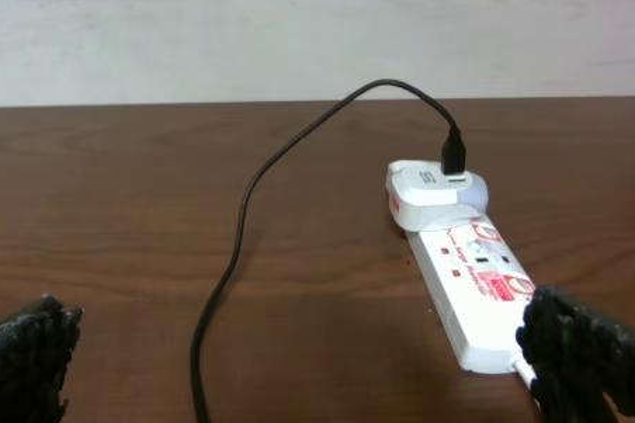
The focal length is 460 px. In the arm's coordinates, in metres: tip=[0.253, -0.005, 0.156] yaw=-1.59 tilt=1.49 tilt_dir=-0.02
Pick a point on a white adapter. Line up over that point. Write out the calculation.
White adapter: pixel (479, 284)
Going straight down, the gripper lands: below the image
Gap right in the image ≈ 0.124 m
Gap up in the image ≈ 0.158 m
Image right, in the arm's axes = (cos(yaw), sin(yaw)) = (cos(-1.59), sin(-1.59)) = (-0.019, -1.000)
Image up, in the arm's axes = (-sin(yaw), cos(yaw)) = (1.000, -0.019)
Move = gap right × image right + gap up × image up = 0.124 × (-0.019, -1.000) + 0.158 × (1.000, -0.019) = (0.156, -0.127) m
New position = tip + move = (0.253, -0.005) + (0.156, -0.127) = (0.409, -0.132) m
Length of the move = √(0.156² + (-0.127)²) = 0.201 m
Lined up already (within 0.02 m)? 0.201 ≥ 0.02, so no
